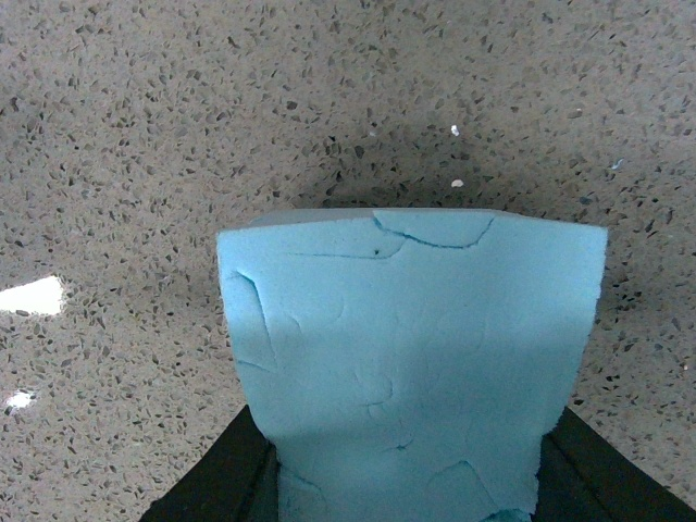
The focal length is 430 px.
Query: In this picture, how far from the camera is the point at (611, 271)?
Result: 12.9 centimetres.
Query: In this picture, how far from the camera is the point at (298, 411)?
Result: 7.2 centimetres.
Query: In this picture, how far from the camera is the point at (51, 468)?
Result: 15.4 centimetres.
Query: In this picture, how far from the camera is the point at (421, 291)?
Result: 6.8 centimetres.
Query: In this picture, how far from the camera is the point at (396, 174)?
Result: 12.8 centimetres.
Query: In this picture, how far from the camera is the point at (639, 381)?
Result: 13.4 centimetres.
